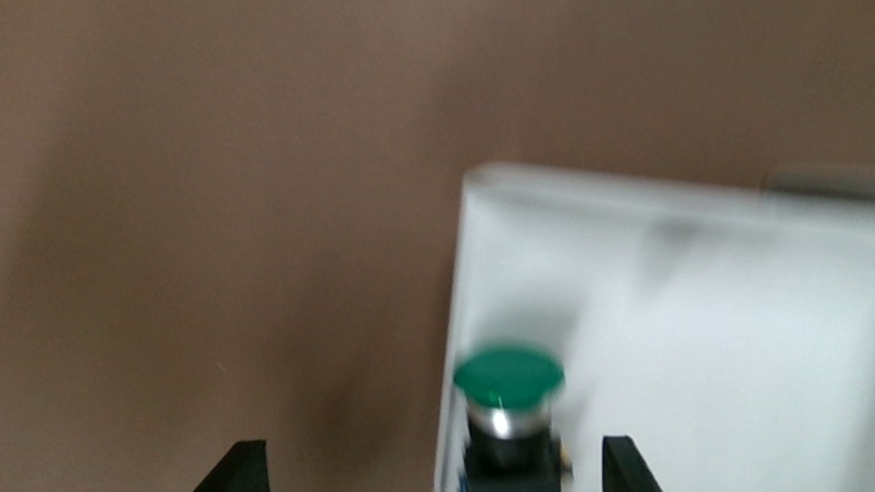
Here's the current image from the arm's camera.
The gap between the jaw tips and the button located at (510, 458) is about 4in.
